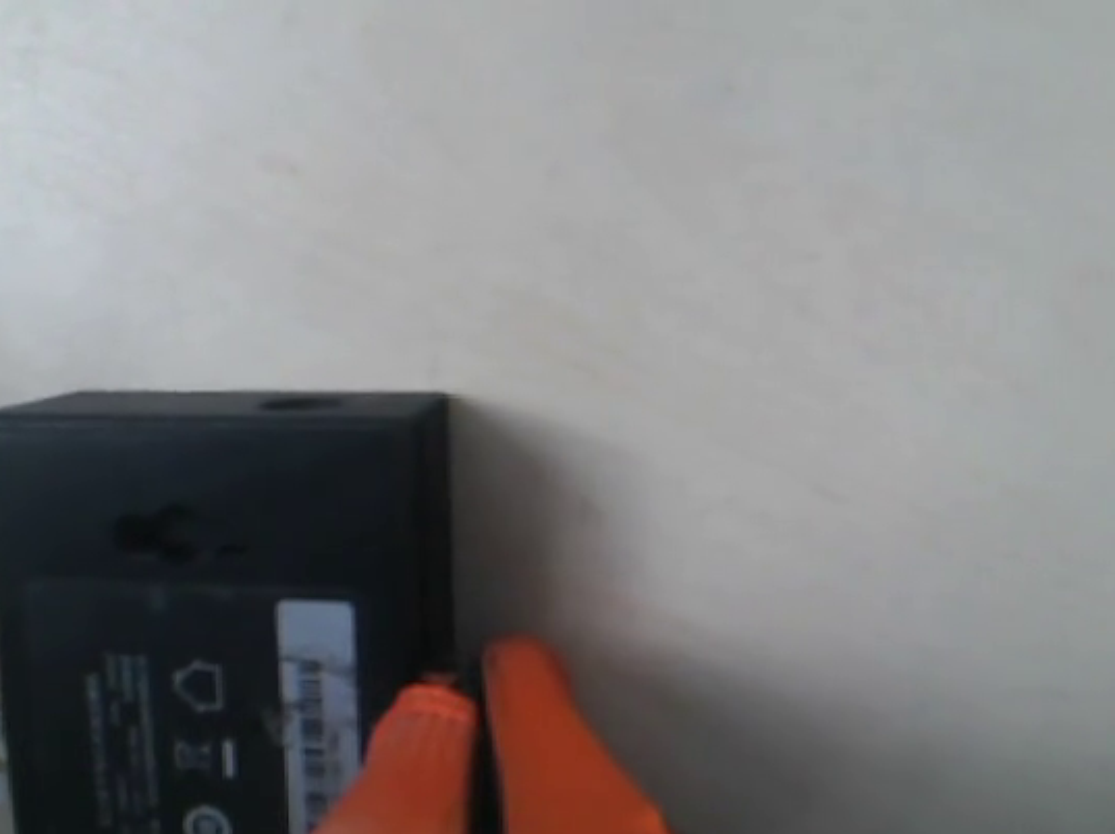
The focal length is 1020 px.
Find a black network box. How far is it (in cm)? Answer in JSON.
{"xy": [219, 569], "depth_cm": 10.8}
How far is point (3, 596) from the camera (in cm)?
11.5
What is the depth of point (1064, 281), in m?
0.12
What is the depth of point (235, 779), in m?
0.11
